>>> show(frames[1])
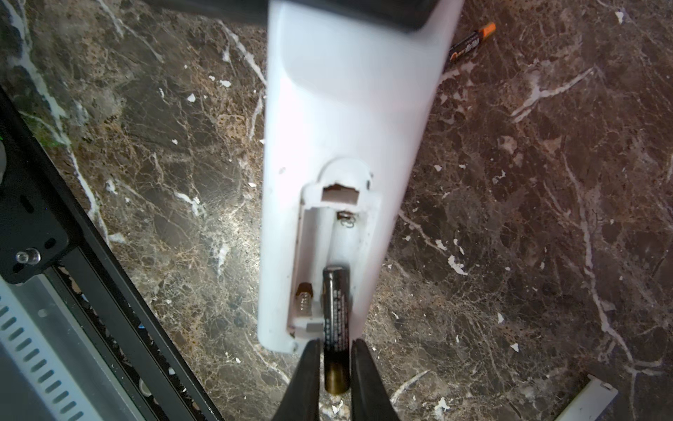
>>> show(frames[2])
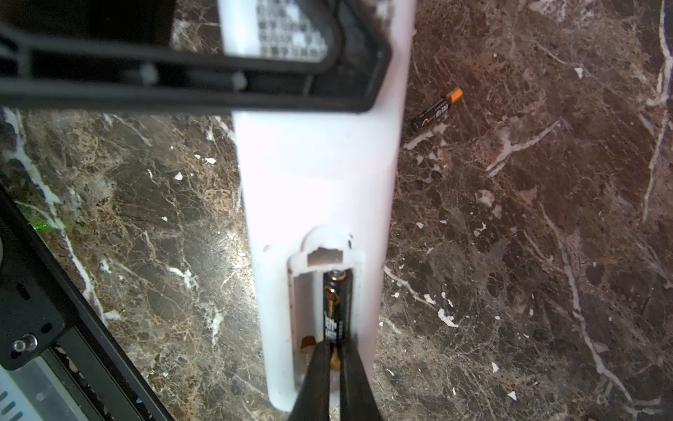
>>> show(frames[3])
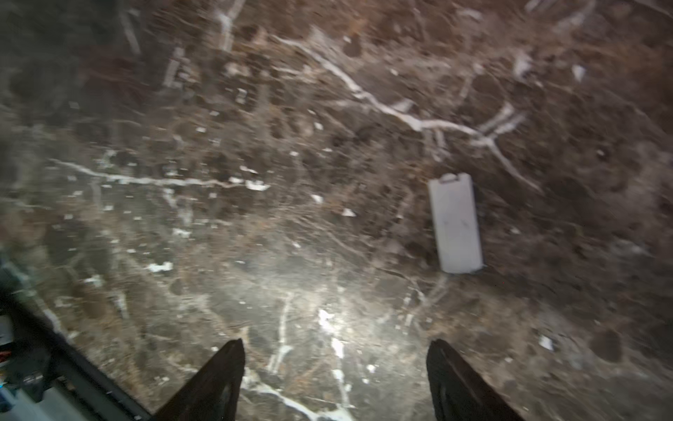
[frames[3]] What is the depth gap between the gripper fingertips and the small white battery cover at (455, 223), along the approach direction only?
3.1 in
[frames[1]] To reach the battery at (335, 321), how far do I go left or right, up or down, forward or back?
Right by 0.1 in, then up by 0.7 in, then forward by 0.0 in
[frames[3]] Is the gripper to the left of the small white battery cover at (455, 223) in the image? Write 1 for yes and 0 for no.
1
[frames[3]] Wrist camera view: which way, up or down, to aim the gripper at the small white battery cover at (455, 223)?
Up
